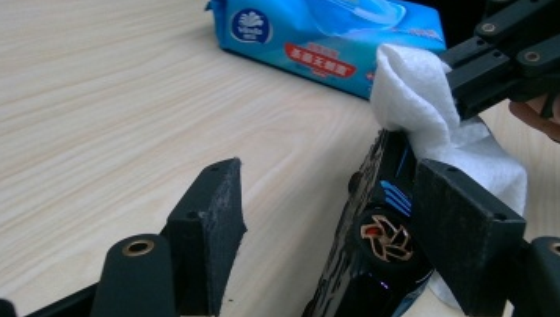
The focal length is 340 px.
Question: What distance is point x=490, y=292 from the camera at, in cm?
Answer: 6.7

Question: Has point x=290, y=129 got more than 20 cm of space between it and the camera?
Answer: yes

Question: I'd like the distance from the camera to point x=140, y=52. Report lengths in cm.
Answer: 27.5

Question: Of the two, point x=512, y=184 and point x=24, y=222, which is closest to the camera?
Answer: point x=512, y=184

Question: Need to know the nearer one: point x=181, y=7 or point x=403, y=265.
Answer: point x=403, y=265

